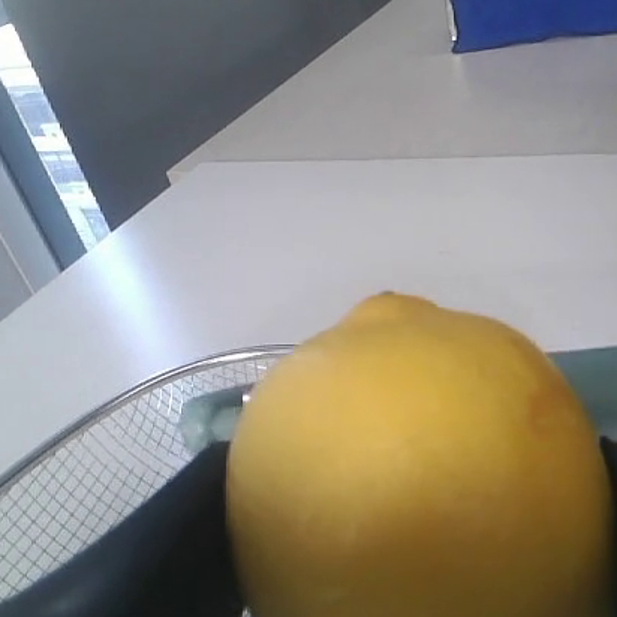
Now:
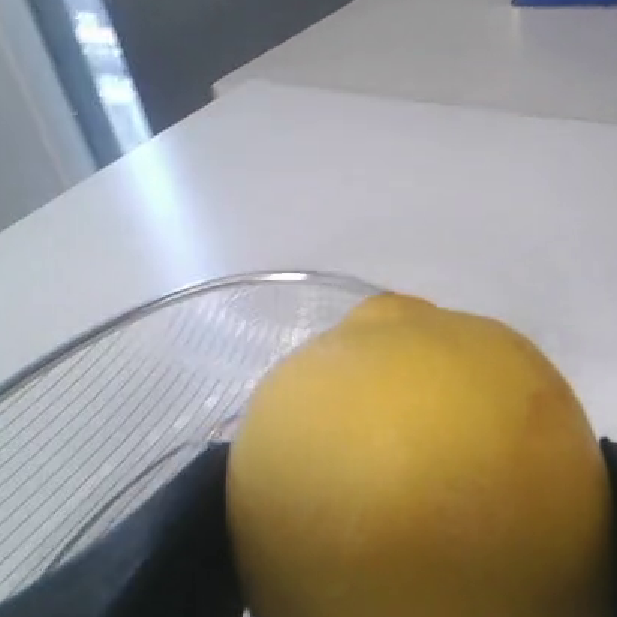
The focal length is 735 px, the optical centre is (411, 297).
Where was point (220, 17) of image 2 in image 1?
[170, 105]
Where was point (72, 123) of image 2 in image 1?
[35, 229]
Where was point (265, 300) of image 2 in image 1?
[239, 377]
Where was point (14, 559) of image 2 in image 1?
out of view
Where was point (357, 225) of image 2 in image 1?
[327, 287]
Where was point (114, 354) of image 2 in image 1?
[88, 457]
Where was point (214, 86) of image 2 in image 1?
[170, 172]
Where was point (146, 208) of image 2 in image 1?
[112, 303]
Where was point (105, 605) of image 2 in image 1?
on the gripper
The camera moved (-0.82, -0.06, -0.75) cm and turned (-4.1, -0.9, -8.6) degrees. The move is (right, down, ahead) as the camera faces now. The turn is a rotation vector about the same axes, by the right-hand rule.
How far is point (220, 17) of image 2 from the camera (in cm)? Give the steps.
In image 1: (170, 105)
Lens distortion: small
Without the rotation = (170, 105) rotated by (4.1, 0.9, 8.6) degrees = (213, 15)
Shift in x = 213 - 220 = -7 px, too small to triangulate
Estimated depth ~ 108.6 cm
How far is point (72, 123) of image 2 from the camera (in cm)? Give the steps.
In image 1: (35, 229)
Lens distortion: small
Without the rotation = (35, 229) rotated by (4.1, 0.9, 8.6) degrees = (63, 121)
Shift in x = 63 - 72 = -9 px, too small to triangulate
Estimated depth ~ 108.4 cm
